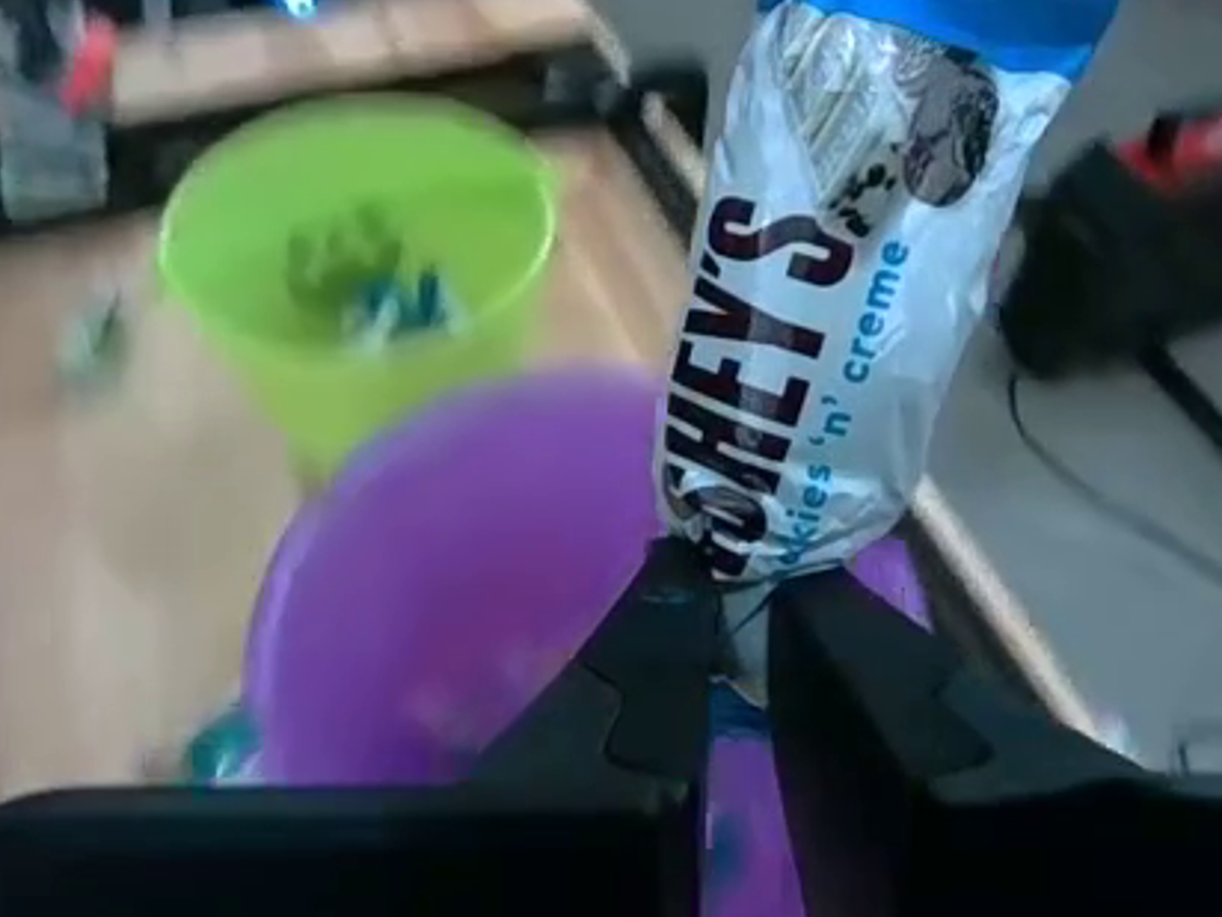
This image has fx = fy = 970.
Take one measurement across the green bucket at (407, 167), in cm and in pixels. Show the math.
Physical size ≈ 14.8 cm
Opposite edges: (212, 342), (541, 159)
Size in the image = sqrt((541 - 212)^2 + (342 - 159)^2) = 376 px
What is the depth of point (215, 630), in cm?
38.3
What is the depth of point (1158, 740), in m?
1.27
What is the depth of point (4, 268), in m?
0.50
